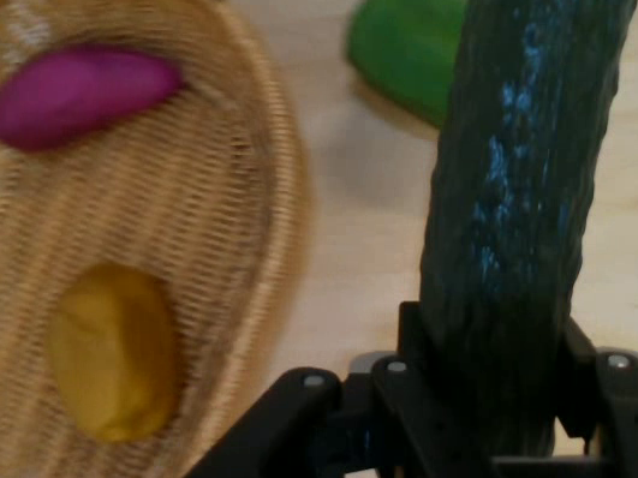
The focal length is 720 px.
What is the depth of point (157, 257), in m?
0.412
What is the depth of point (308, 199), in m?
0.399
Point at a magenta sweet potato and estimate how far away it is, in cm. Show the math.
Pixel: (79, 94)
Opposite edges: (64, 48), (98, 130)
Size in the image = √((98 − 64)² + (130 − 48)²) = 89 px
Real size ≈ 4.6 cm
Distance = focal length × real size / size in the image = 720 × 4.6 / 89 = 37.2 cm
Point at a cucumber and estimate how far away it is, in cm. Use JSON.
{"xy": [526, 180], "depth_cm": 14.1}
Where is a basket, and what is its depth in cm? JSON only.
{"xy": [251, 168], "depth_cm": 40.5}
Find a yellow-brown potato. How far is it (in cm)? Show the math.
Pixel: (112, 348)
Opposite edges: (94, 266), (135, 441)
Size in the image = √((135 − 94)² + (441 − 266)²) = 180 px
Real size ≈ 9.8 cm
Distance = focal length × real size / size in the image = 720 × 9.8 / 180 = 39.2 cm
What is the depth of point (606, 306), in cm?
35.2
